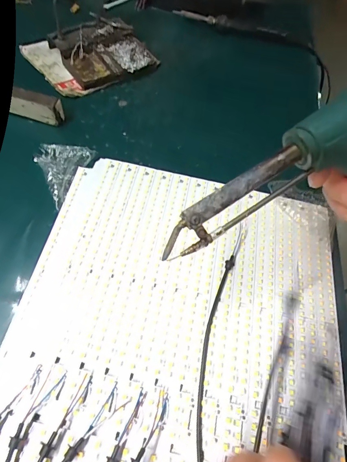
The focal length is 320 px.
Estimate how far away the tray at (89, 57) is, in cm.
43.6
